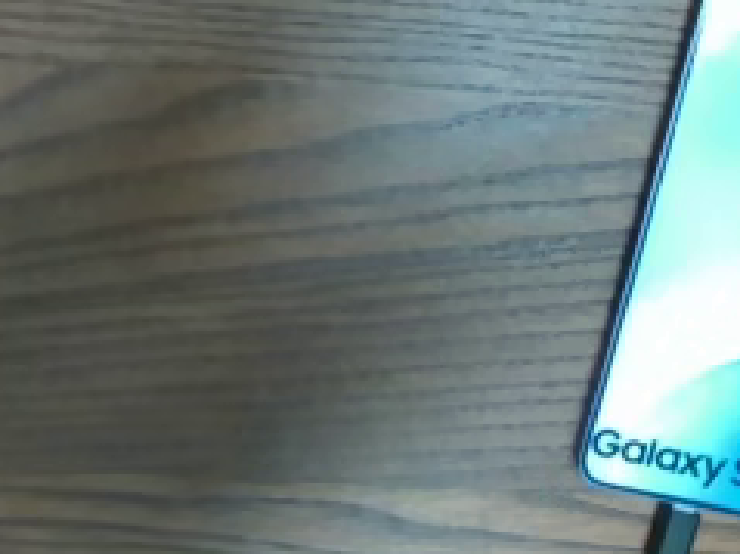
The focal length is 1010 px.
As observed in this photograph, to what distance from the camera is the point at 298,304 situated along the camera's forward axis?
0.994ft

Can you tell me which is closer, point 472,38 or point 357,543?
point 472,38

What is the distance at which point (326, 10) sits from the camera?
289 mm

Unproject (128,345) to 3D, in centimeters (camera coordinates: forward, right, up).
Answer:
(30.4, -7.1, -2.0)

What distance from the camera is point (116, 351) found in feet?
1.00

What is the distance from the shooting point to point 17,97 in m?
0.29

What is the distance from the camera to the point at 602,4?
290 millimetres

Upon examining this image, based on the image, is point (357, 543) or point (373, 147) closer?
point (373, 147)

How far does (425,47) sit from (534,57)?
3.2cm

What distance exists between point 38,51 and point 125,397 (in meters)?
0.10

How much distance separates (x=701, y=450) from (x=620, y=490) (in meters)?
0.03

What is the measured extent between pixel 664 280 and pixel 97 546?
189 mm

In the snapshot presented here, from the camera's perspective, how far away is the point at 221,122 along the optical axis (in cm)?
29.4

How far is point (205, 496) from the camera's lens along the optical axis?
1.024ft

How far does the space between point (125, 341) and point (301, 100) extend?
0.289 ft

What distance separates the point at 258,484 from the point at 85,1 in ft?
0.49

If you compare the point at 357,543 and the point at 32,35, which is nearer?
the point at 32,35

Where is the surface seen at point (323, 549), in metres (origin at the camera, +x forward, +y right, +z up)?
(0.316, -0.014, -0.084)

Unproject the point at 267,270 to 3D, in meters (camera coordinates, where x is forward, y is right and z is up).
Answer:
(0.301, -0.030, 0.002)

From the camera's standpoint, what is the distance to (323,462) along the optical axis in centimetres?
31.1

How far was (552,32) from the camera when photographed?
0.29 metres
